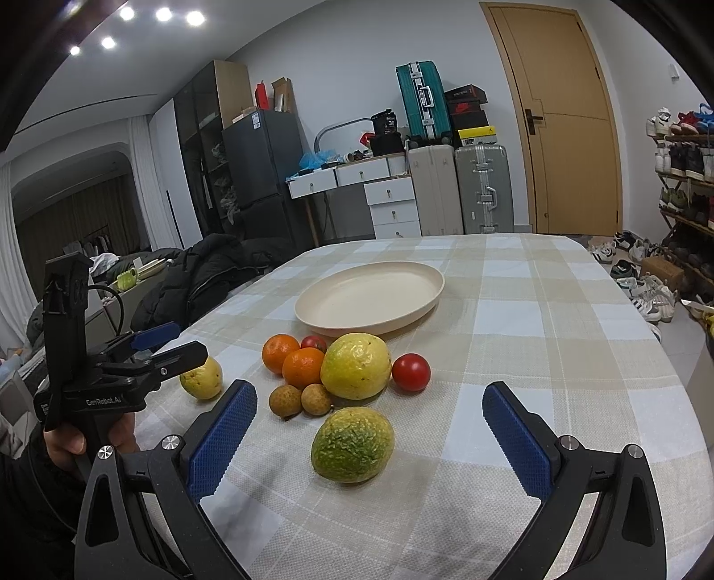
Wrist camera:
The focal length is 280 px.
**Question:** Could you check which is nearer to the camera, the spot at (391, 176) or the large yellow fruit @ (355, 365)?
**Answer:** large yellow fruit @ (355, 365)

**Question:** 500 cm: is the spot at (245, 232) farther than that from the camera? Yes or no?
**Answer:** No.

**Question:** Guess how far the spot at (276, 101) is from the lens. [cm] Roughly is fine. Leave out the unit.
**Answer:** 196

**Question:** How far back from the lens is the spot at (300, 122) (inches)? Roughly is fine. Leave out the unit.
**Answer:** 83

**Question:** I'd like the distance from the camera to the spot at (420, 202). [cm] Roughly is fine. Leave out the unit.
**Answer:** 178

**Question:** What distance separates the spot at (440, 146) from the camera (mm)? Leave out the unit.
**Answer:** 1514

